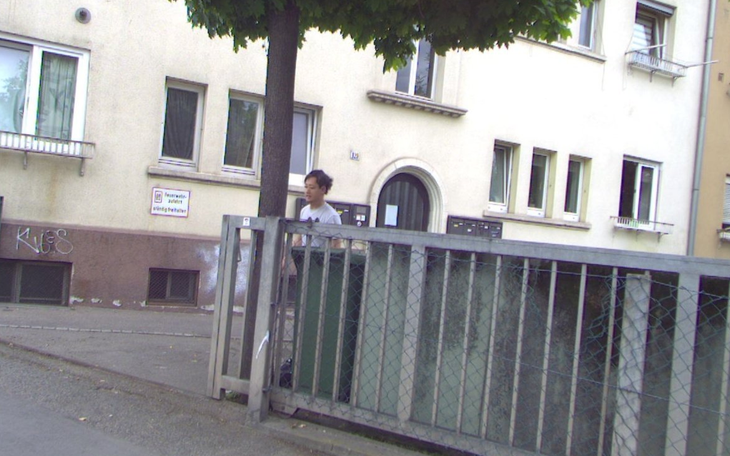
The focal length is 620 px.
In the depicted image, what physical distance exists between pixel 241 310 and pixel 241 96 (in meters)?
2.83

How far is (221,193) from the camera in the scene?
26.7ft

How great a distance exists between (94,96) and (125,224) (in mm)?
1560

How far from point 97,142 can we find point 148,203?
0.94m

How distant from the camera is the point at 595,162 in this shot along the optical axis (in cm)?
1163

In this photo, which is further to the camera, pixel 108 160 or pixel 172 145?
pixel 172 145

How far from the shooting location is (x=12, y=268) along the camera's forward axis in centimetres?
710

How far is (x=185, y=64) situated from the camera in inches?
308

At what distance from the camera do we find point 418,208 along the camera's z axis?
11.1 m

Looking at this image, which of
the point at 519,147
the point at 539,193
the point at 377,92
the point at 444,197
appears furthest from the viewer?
the point at 539,193

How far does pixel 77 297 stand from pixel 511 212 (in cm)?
705

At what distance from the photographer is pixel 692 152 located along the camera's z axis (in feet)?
42.6

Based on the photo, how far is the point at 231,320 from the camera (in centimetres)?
795

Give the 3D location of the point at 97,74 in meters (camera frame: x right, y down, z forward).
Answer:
(-3.29, -1.82, 7.32)

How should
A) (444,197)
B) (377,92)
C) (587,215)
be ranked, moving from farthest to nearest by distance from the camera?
(587,215)
(444,197)
(377,92)

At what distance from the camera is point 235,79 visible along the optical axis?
8.17 metres

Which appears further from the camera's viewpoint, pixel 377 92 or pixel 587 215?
pixel 587 215

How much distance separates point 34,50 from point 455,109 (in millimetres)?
6061

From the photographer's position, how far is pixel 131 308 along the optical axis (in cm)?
753

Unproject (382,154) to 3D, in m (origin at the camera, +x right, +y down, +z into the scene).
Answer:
(0.25, -1.07, 9.36)

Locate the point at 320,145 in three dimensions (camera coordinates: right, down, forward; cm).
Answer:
(-64, -112, 865)

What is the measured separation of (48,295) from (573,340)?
20.6 ft

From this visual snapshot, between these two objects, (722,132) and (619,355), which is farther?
(722,132)
